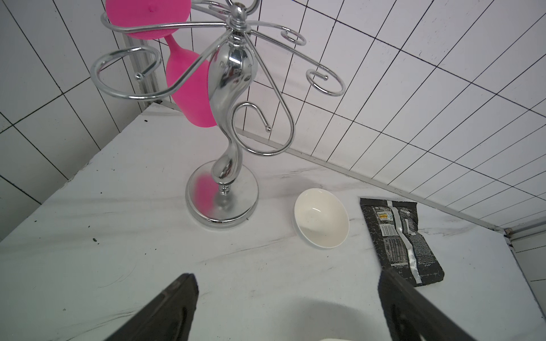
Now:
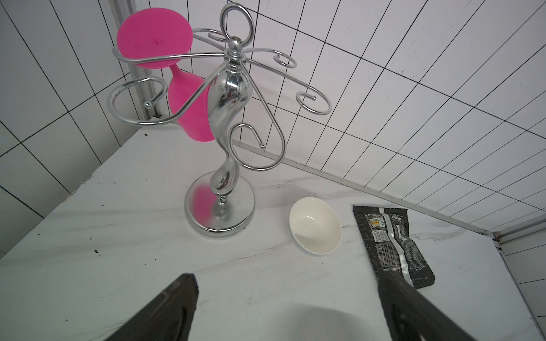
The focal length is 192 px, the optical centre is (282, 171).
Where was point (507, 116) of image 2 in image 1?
[531, 105]
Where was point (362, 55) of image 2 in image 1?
[376, 35]
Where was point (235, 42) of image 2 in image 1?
[239, 9]
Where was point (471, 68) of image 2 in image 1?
[497, 50]
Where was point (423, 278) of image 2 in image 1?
[431, 274]
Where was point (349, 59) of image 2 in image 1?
[362, 39]
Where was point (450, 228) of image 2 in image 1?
[460, 223]
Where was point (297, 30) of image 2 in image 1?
[306, 6]
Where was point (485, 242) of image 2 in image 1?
[496, 239]
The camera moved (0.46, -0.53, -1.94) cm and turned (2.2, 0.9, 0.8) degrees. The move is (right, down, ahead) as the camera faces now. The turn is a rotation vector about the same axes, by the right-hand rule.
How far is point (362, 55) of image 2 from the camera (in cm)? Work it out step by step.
In image 1: (376, 35)
Lens distortion: small, but non-square pixels can throw off triangulation
Depth by eye ≈ 37.5 cm
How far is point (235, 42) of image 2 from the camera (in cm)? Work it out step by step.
In image 1: (239, 9)
Lens distortion: small, but non-square pixels can throw off triangulation
Depth by eye ≈ 19.3 cm
